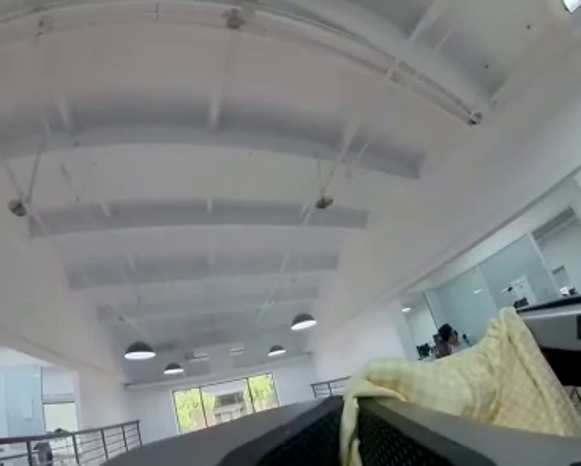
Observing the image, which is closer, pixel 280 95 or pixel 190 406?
pixel 280 95

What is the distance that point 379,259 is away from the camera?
4227 millimetres

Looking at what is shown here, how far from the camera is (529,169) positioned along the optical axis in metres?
1.840

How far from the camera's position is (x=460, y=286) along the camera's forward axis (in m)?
4.252

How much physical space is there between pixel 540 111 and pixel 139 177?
4794 mm

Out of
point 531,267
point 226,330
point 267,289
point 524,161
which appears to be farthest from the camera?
point 226,330

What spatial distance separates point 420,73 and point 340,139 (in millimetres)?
1236

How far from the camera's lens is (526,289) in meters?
2.887

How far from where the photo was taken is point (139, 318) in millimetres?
4939

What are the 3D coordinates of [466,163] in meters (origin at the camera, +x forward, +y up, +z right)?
(2.616, 1.024, 2.250)

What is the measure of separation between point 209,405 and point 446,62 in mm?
8609

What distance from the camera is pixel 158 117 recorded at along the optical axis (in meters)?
2.377

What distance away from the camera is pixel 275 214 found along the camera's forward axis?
402.2cm

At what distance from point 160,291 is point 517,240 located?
7.173 m

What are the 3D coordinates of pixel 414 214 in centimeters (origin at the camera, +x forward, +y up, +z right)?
(347.4, 35.6, 193.7)

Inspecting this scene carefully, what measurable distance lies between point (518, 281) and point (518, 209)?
2.247m

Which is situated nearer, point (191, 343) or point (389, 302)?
point (389, 302)

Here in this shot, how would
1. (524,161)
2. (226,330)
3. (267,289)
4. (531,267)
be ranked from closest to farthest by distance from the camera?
(524,161) < (531,267) < (267,289) < (226,330)

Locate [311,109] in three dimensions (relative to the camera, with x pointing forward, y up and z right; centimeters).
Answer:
(259.1, 137.6, 19.3)

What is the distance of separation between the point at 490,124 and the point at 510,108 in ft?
1.062

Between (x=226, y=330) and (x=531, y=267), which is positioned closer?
(x=531, y=267)

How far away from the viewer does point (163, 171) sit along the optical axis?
9.849 ft

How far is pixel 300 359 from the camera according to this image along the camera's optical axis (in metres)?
6.773
